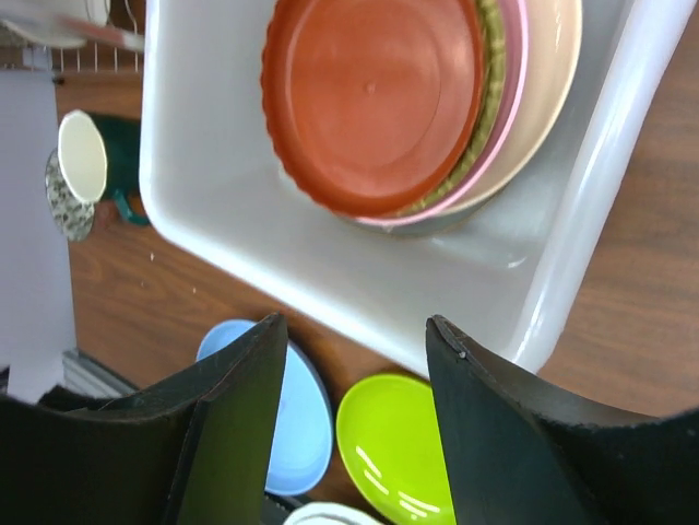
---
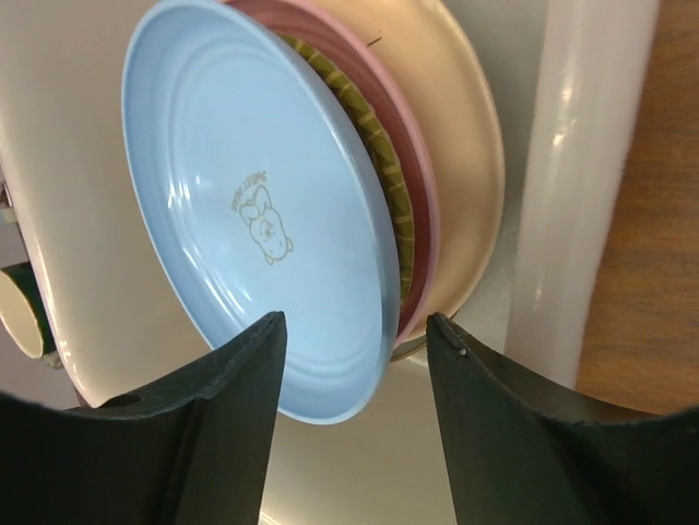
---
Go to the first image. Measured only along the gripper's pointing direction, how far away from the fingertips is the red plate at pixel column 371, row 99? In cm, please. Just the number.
19.3
